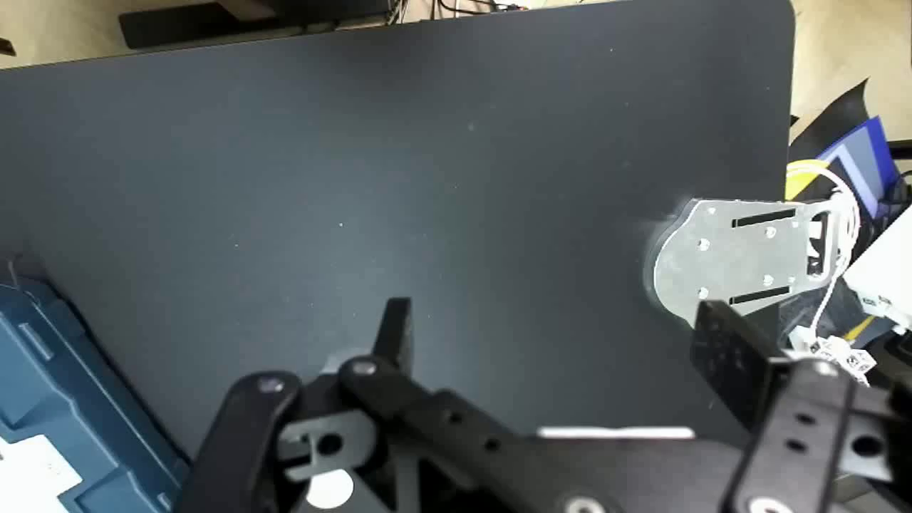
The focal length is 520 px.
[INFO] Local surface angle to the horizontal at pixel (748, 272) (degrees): 4
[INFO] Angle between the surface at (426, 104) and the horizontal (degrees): 0
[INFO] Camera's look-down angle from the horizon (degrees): 71
